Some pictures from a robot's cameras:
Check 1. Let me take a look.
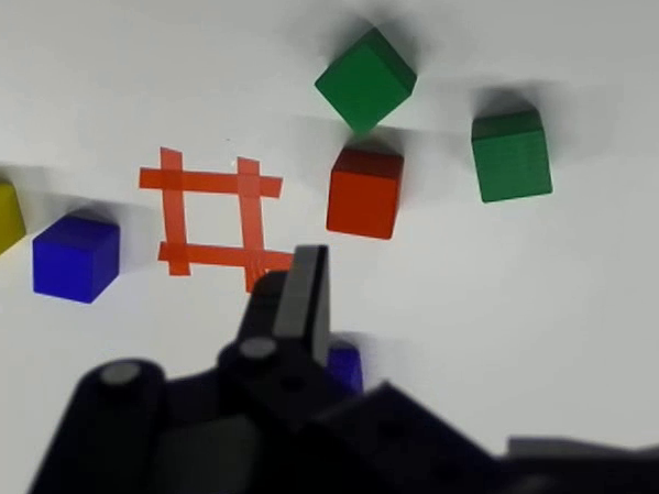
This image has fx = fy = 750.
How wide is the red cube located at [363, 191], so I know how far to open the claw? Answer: 5.0cm
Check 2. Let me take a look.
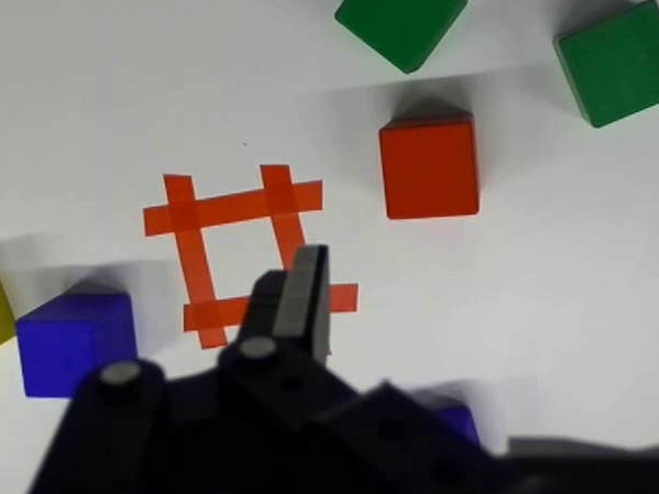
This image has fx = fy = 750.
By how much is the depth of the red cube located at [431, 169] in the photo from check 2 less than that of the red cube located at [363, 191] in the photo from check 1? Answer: 14.6cm
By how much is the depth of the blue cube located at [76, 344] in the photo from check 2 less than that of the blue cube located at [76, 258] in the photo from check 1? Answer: 14.6cm
